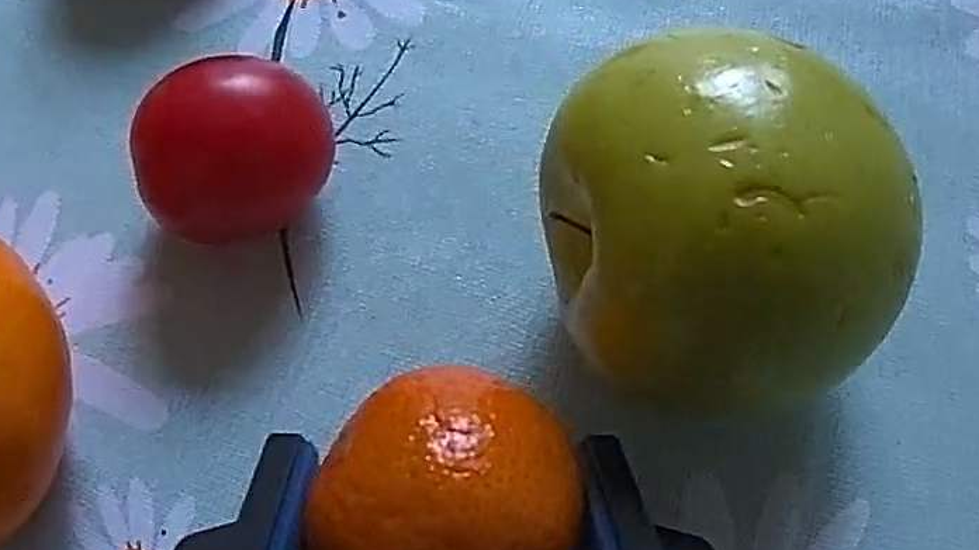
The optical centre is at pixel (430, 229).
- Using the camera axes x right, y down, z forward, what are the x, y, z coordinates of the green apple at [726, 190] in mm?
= [32, -6, 92]
